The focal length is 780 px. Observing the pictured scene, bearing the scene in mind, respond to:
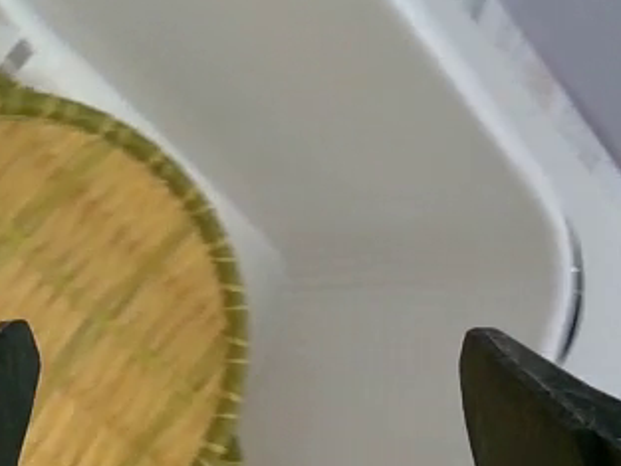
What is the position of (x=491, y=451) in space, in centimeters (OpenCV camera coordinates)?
(3.0, 3.6, 13.0)

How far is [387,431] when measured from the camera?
0.307m

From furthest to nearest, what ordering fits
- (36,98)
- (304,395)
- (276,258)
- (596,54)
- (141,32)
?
(596,54) > (276,258) > (304,395) > (141,32) > (36,98)

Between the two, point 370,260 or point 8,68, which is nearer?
point 8,68

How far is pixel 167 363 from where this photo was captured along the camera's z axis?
299 mm

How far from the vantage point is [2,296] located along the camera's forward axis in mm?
263

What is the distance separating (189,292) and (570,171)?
45.4cm

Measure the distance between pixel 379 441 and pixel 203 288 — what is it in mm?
92

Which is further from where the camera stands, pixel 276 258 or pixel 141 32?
pixel 276 258

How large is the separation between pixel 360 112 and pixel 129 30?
10.4 centimetres

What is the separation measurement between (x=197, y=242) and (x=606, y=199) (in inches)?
19.66

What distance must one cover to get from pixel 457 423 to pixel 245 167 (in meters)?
0.148

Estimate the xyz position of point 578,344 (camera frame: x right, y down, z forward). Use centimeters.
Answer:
(21.7, 9.1, 64.1)

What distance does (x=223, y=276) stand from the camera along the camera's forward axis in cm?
31.5

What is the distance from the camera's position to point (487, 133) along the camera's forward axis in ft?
0.936

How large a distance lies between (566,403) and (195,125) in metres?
0.273

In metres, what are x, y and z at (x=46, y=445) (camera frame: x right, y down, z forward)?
(-0.092, 0.074, 0.266)

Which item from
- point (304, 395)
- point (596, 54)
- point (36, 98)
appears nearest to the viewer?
point (36, 98)

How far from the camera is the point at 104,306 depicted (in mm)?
286

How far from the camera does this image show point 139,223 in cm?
29.6

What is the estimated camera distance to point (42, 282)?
272 millimetres

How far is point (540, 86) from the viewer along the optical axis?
656 millimetres

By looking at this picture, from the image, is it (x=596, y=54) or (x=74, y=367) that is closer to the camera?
(x=74, y=367)
